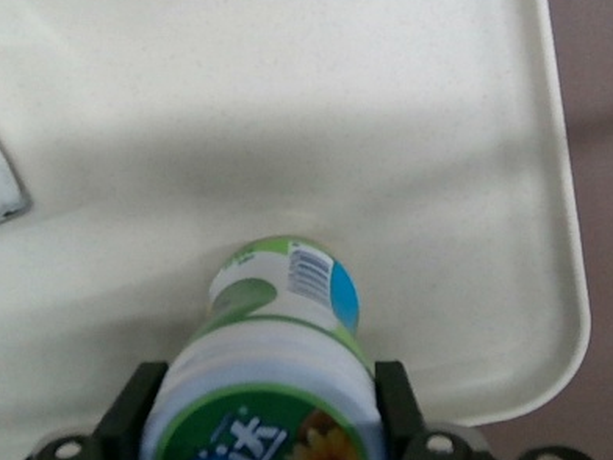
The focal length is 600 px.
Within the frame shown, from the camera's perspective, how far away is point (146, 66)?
0.630ft

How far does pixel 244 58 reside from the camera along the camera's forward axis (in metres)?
0.190

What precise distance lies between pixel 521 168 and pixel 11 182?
168mm

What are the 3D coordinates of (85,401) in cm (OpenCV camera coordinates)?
(-8.2, 6.3, 22.9)

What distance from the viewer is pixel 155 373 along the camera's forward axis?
144 mm

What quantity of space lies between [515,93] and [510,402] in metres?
0.108

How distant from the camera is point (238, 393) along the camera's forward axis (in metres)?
0.125

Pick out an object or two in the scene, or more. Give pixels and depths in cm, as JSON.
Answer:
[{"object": "green gum", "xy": [265, 420], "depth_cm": 12.6}, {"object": "cream tray", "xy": [321, 36], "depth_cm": 18.7}]

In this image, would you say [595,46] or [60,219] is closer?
[595,46]

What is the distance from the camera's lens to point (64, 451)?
0.109 meters

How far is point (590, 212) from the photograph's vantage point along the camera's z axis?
0.204 metres

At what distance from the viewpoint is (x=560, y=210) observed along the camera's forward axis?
0.655ft

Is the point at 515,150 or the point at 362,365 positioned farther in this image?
the point at 515,150

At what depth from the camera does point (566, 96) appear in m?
0.192

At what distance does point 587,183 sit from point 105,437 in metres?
0.166

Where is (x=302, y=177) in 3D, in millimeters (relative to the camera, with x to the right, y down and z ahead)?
(-1, -18, 201)

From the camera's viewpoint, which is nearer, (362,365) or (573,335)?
(362,365)

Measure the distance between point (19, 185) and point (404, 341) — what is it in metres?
0.144
